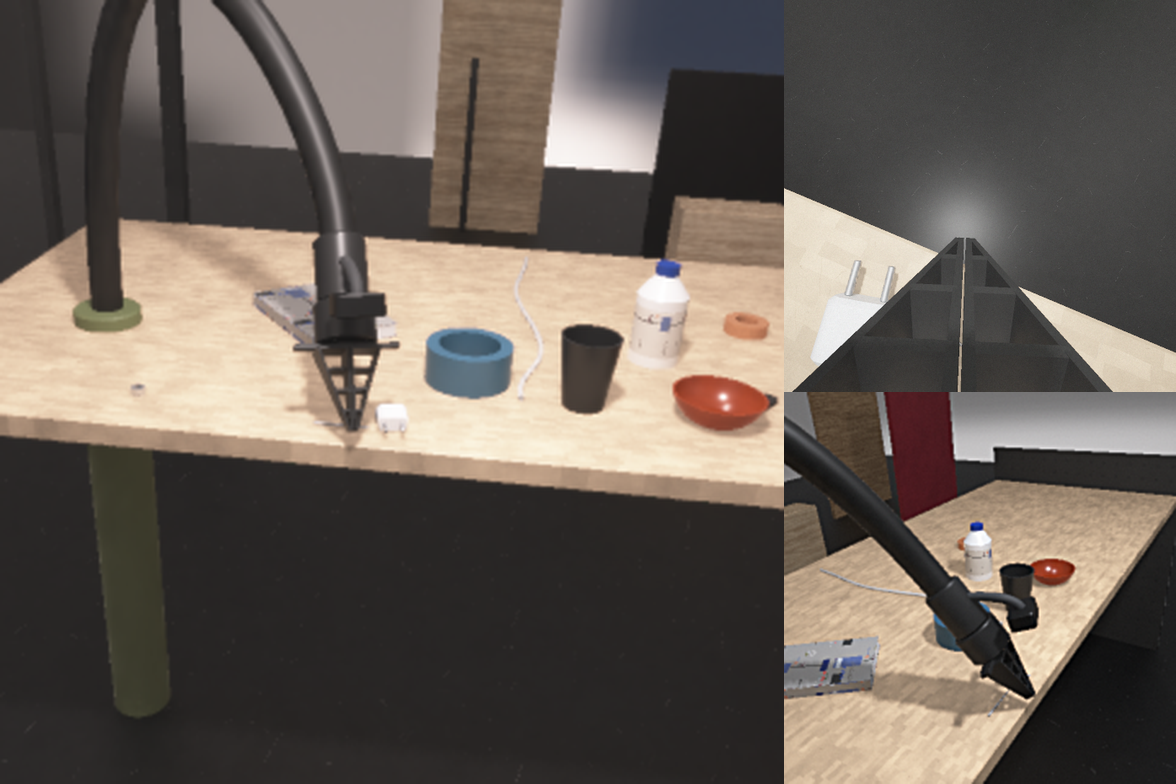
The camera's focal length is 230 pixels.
Tell me how far into the scene the plug near x=847, y=314 sits, measured from the camera.
Answer: 4 in
Roughly how far is the spot at pixel x=841, y=176 from the spot at pixel x=865, y=16 in the actual scene?
Answer: 33 in
Is the camera closer to the spot at pixel x=1061, y=190 than to the spot at pixel x=796, y=269?
Answer: Nope
depth of the spot at pixel x=1029, y=81
Answer: 41 in
depth of the spot at pixel x=1022, y=28
Answer: 44 in
Camera distance of the spot at pixel x=865, y=16?
Answer: 42 in
If I drew a straight line from the spot at pixel x=1022, y=28 to the spot at pixel x=1061, y=190, how long would it be?
Answer: 32 in
